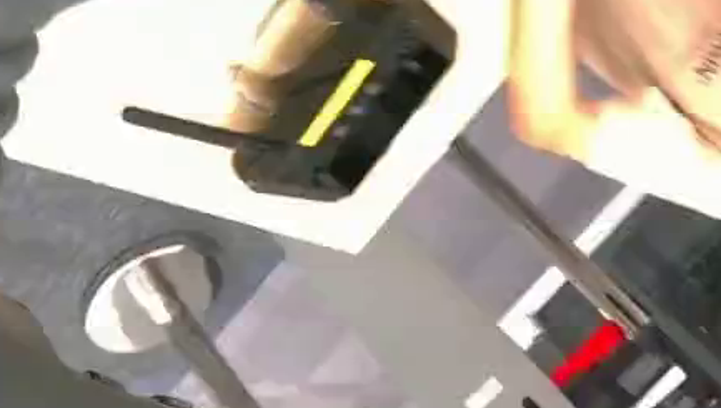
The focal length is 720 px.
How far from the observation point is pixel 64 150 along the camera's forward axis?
1.650 ft

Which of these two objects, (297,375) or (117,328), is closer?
(117,328)

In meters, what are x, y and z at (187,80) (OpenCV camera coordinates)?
(-0.115, -0.082, 0.524)

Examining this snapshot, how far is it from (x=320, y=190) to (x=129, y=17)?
0.200m

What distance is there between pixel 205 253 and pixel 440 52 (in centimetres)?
142.3

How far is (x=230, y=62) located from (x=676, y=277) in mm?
3499

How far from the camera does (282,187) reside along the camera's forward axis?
0.562 meters

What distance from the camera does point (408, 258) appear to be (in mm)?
1301

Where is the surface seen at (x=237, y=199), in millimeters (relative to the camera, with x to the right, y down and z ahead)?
(-102, -3, 640)

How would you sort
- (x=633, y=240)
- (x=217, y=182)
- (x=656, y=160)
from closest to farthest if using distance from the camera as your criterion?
(x=217, y=182) → (x=656, y=160) → (x=633, y=240)

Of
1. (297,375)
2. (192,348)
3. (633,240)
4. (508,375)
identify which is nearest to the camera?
(508,375)

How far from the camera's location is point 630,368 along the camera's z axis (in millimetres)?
1099

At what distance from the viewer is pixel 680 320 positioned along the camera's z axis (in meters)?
3.450

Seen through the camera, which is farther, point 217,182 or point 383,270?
point 383,270

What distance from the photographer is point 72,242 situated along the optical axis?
5.484 ft

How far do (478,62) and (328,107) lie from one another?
25.5 centimetres

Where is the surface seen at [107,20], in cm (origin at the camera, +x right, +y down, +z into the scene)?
(-14.4, -10.5, 45.9)

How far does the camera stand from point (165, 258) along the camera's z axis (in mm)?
1820

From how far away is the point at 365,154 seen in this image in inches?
23.64

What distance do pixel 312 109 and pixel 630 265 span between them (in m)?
3.501

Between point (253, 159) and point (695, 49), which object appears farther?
point (695, 49)

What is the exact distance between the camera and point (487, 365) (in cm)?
115.0

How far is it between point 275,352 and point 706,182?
72.66 inches
